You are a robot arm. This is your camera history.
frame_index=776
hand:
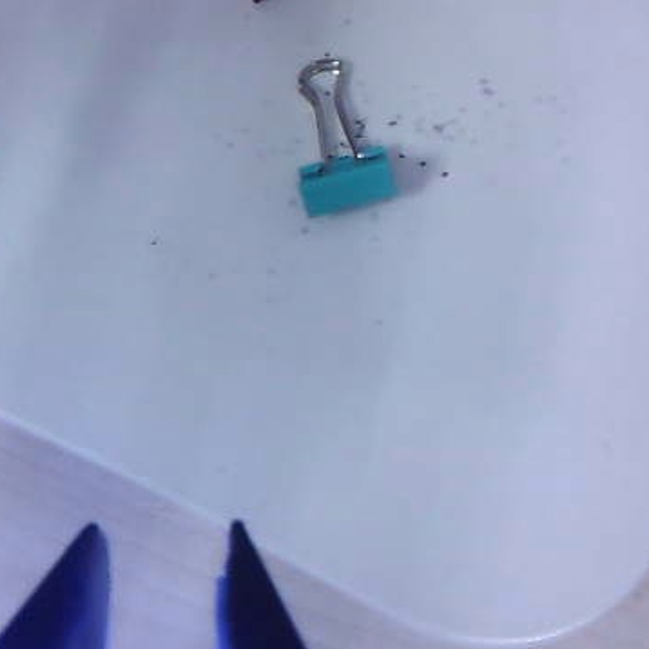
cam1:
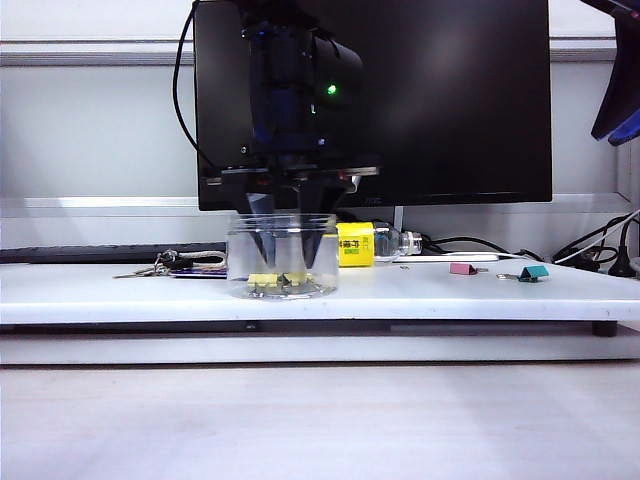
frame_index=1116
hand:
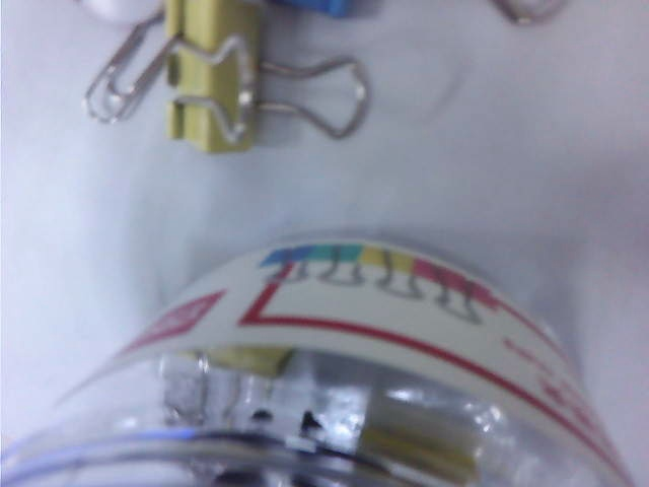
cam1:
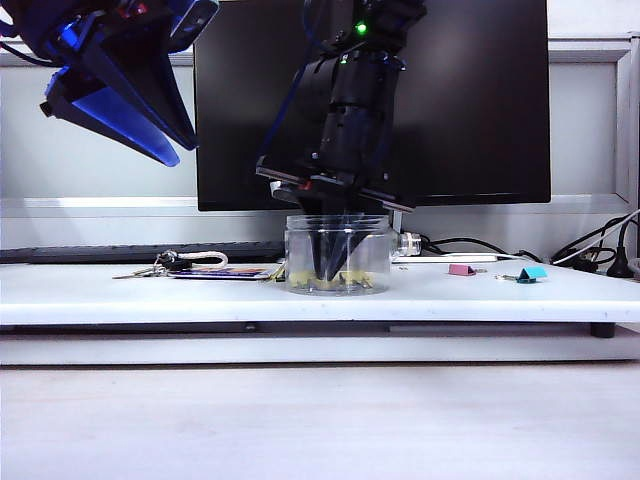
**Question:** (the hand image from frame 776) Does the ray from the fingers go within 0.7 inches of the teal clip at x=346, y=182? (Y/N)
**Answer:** N

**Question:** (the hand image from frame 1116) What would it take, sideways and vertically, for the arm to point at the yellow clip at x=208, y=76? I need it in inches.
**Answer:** left by 0.4 and up by 2.6

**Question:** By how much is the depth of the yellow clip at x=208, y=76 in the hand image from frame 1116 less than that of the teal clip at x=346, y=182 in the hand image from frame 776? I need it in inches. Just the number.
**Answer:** 6.1

